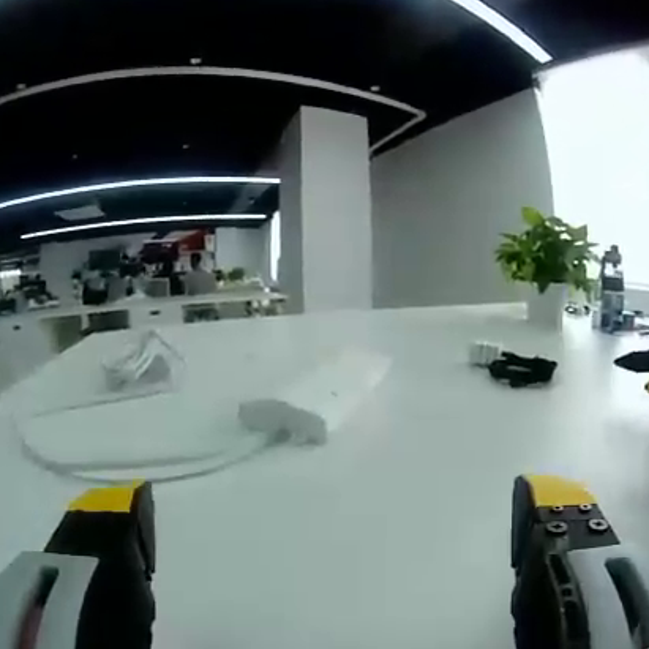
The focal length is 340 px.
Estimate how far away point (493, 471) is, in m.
0.20
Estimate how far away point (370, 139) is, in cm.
371.0
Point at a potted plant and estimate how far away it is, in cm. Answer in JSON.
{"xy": [550, 255], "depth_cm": 82.5}
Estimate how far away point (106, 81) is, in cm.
205.0
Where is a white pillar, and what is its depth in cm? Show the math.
Location: (326, 267)
Endpoints: (280, 209), (370, 208)
Size in pixels = sqrt((370 - 280)^2 + (209 - 208)^2) = 90 px
Physical size ≈ 98.3 cm
Distance = focal length * physical size / size in pixels = 340 * 98.3 / 90 = 371.4 cm
